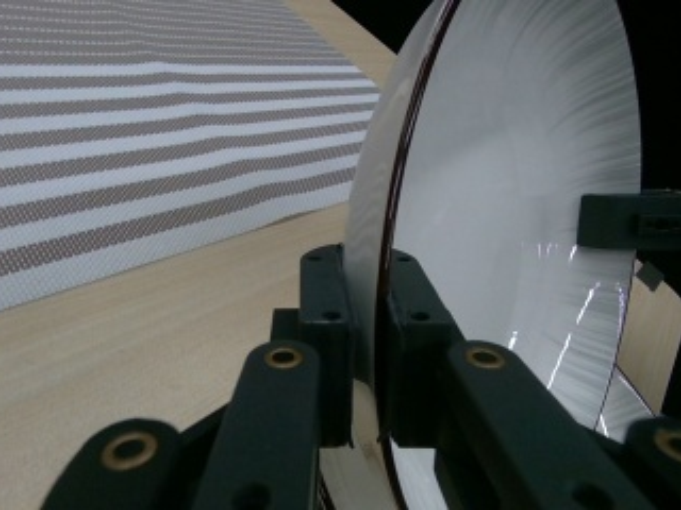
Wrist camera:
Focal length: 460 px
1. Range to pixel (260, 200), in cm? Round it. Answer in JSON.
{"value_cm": 26}
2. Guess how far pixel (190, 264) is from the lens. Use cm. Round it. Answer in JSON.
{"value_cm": 21}
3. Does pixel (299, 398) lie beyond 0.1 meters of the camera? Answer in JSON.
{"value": false}
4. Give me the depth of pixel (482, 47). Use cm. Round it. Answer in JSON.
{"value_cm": 14}
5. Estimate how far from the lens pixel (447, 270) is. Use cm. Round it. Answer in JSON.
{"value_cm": 17}
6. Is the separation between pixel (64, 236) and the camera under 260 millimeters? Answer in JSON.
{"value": true}
